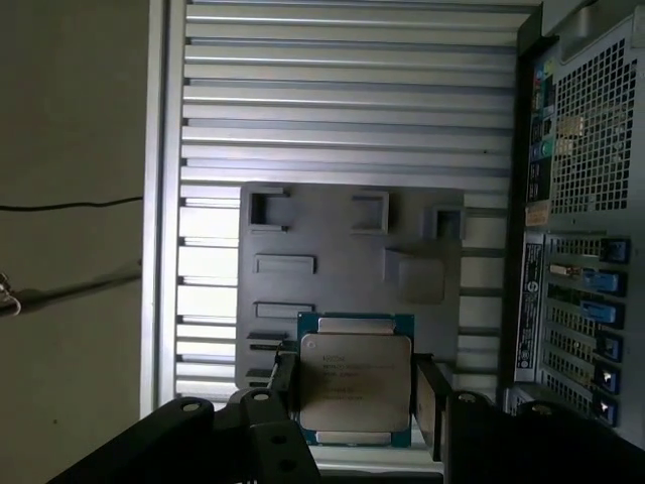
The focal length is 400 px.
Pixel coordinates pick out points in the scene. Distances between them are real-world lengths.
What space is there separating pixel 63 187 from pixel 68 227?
125 millimetres

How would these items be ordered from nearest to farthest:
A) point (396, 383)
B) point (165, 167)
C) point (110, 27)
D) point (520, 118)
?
1. point (396, 383)
2. point (520, 118)
3. point (165, 167)
4. point (110, 27)

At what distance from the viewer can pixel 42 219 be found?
4.027ft

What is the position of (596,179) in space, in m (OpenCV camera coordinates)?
(0.192, -0.047, 0.278)

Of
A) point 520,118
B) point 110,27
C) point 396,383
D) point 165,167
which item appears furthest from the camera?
point 110,27

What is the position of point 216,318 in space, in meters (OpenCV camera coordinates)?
(-0.108, 0.072, 0.401)

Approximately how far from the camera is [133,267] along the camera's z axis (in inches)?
48.50

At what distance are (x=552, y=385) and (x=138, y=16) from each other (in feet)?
4.614

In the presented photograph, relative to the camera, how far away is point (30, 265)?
123.5 centimetres

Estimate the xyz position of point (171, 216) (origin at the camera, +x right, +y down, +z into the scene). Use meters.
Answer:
(-0.152, -0.031, 0.398)

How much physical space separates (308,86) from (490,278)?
0.261 meters

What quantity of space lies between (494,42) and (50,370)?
4.847 ft

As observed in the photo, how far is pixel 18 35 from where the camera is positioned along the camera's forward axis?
47.58 inches

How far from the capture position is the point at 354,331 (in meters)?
0.159

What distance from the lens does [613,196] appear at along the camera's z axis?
26.0cm

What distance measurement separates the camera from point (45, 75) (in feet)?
3.973

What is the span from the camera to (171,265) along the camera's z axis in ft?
1.311

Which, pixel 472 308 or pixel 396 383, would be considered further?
pixel 472 308

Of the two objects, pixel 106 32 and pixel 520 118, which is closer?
pixel 520 118

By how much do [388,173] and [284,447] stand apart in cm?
33.3

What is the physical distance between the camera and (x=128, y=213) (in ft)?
4.022

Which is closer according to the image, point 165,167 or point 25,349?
point 165,167

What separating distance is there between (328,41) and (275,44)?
0.052m
